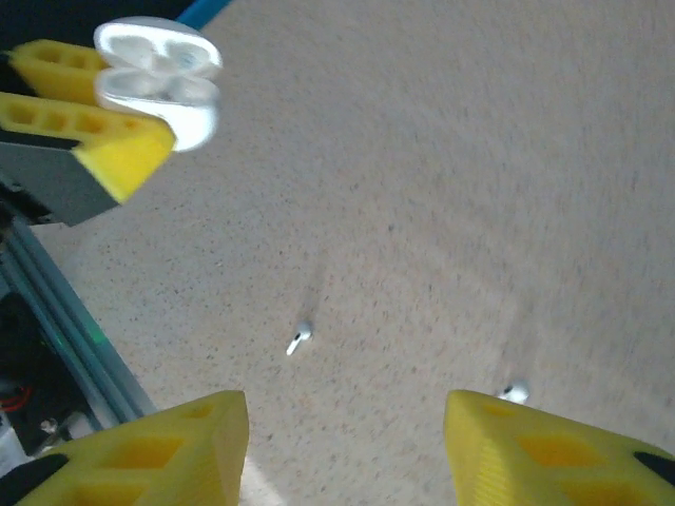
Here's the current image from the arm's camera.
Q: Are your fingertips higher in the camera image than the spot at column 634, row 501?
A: Yes.
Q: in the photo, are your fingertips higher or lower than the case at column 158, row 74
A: In the photo, the fingertips appear lower than the case at column 158, row 74.
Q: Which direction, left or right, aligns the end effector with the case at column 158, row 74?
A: Left for the case at column 158, row 74.
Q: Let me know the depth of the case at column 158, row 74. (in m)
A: The camera is 0.176 m from the case at column 158, row 74.
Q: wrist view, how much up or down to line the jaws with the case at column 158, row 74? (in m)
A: That's 0.065 m up, gripper frame.
